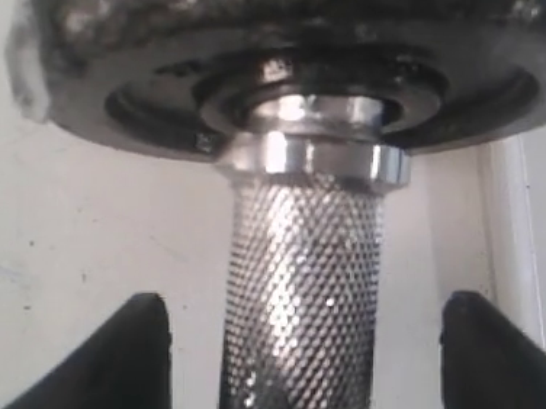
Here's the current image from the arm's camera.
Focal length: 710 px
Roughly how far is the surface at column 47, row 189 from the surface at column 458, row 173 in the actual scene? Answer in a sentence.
The segment joining the surface at column 47, row 189 and the surface at column 458, row 173 has a length of 11.4 cm.
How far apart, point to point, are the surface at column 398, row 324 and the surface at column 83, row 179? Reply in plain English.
Straight-line distance, the surface at column 398, row 324 to the surface at column 83, row 179: 9.4 cm.
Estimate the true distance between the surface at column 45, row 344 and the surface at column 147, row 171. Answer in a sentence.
Measured in 3D, the distance from the surface at column 45, row 344 to the surface at column 147, row 171 is 4.2 cm.
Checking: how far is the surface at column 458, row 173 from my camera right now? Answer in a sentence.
Looking through the camera, the surface at column 458, row 173 is about 20.6 cm away.
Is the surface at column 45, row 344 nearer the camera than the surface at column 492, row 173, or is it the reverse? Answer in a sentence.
Between the surface at column 45, row 344 and the surface at column 492, row 173, the one more in the foreground is the surface at column 45, row 344.
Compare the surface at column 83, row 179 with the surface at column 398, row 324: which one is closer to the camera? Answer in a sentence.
Comparing the surface at column 83, row 179 and the surface at column 398, row 324, the smaller distance from the camera belongs to the surface at column 83, row 179.
